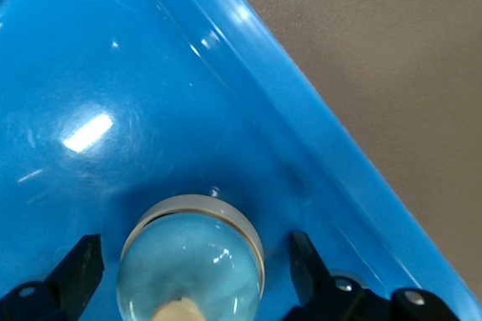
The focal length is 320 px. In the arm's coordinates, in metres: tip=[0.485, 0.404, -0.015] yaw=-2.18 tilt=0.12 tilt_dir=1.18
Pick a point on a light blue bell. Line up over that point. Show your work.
Light blue bell: pixel (190, 254)
Where the gripper would land: (195, 239)
Offset right in the picture ≈ 0.005 m
Offset up in the picture ≈ 0.016 m (as if seen from straight overhead; perspective puts the point's pixel below the landing spot)
Picture right, in the arm's axes = (cos(yaw), sin(yaw)) = (cos(-2.18), sin(-2.18)) = (-0.572, -0.820)
Picture up, in the arm's axes = (-sin(yaw), cos(yaw)) = (0.820, -0.572)
Move = offset right * picture right + offset up * picture up = 0.005 * (-0.572, -0.820) + 0.016 * (0.820, -0.572) = (0.010, -0.013) m
Target = tip + move = (0.485, 0.404) + (0.010, -0.013) = (0.495, 0.391) m
Length of the move = sqrt(0.010^2 + (-0.013)^2) = 0.016 m
Lined up before the move (within 0.02 m)? 0.016 < 0.02, so yes
